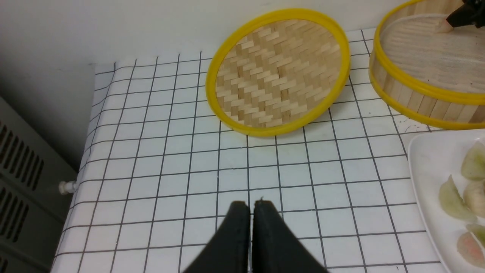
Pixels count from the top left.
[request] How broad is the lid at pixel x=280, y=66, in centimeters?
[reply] Approximately 26.0 centimeters.
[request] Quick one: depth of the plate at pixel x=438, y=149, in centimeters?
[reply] Approximately 50.2 centimeters.
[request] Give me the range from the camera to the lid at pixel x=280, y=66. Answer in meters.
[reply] 0.634 meters or so.
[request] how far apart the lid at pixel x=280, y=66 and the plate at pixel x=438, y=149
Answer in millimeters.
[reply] Around 294 millimeters.
